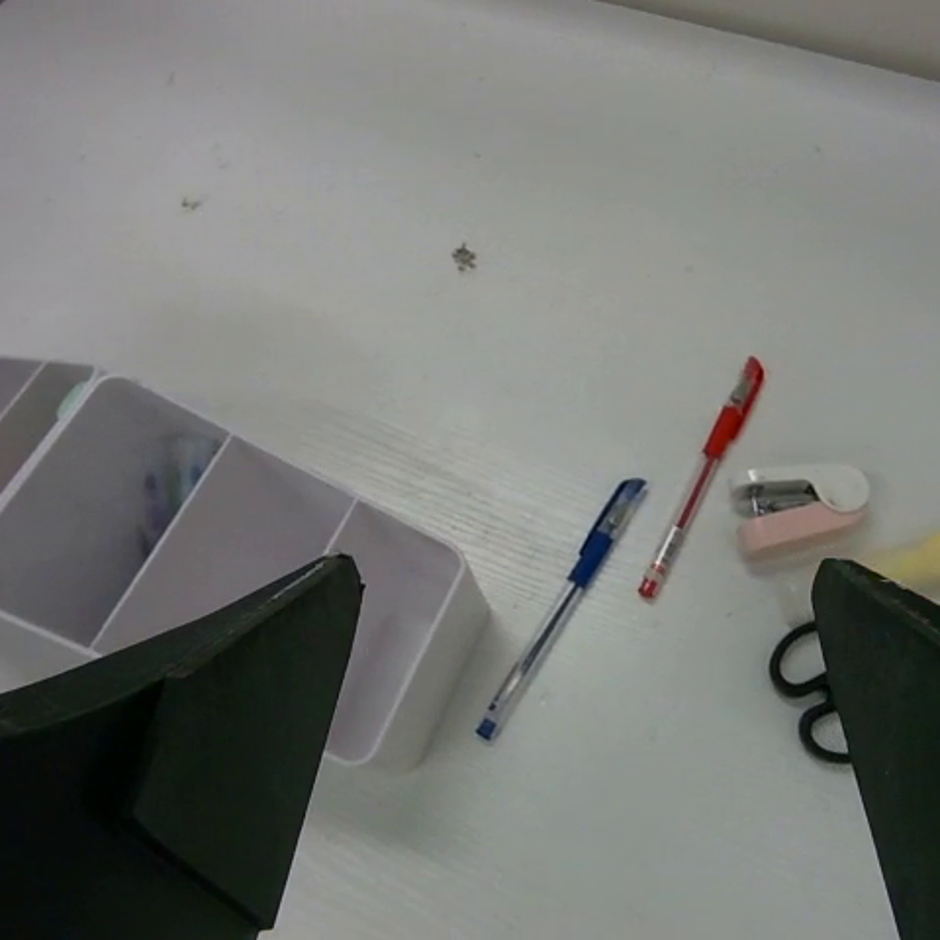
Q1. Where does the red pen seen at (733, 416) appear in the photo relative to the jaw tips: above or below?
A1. Above.

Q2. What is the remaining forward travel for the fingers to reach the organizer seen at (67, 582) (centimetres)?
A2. 8.1 centimetres.

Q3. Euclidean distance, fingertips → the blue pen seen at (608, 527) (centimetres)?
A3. 24.2 centimetres.

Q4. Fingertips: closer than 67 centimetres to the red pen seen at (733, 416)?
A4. Yes.

